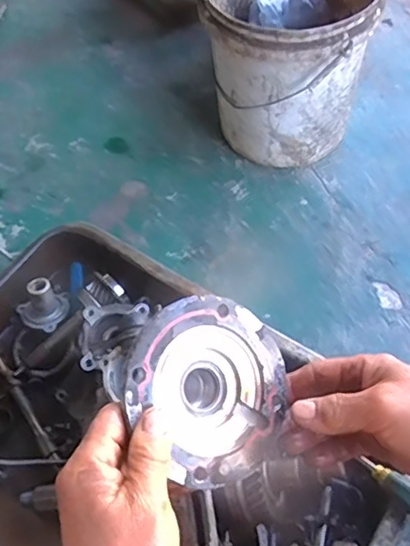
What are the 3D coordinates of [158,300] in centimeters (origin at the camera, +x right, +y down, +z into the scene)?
(-7.3, 4.1, 87.6)

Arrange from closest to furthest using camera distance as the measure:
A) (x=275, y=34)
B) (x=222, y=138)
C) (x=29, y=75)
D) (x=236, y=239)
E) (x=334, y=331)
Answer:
(x=275, y=34) → (x=334, y=331) → (x=236, y=239) → (x=222, y=138) → (x=29, y=75)

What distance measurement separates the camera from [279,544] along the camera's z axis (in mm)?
726

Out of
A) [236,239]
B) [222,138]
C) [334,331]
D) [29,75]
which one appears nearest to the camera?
[334,331]

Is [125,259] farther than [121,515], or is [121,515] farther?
[125,259]

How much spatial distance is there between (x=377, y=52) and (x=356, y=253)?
53.5 cm

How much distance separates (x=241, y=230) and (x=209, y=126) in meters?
0.254

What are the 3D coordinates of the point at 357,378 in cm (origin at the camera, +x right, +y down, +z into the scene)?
(10.0, 6.9, 37.6)

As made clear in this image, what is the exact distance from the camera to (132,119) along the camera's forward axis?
1.122 metres

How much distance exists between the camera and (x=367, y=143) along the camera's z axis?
1.087m

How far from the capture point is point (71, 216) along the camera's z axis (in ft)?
3.372

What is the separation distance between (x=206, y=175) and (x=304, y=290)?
11.76 inches

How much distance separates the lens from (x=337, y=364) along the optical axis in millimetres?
386

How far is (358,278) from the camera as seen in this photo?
3.112ft

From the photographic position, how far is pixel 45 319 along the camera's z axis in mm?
879

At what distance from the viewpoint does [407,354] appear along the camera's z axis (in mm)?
876

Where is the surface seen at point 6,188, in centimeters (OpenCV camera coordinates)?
(-37.7, -16.1, 106.3)

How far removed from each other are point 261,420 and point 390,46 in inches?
44.06

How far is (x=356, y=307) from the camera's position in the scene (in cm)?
91.9

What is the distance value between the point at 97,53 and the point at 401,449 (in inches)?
44.66

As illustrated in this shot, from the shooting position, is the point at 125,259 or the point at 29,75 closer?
the point at 125,259

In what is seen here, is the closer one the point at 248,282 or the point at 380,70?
the point at 248,282

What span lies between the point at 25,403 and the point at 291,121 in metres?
0.625
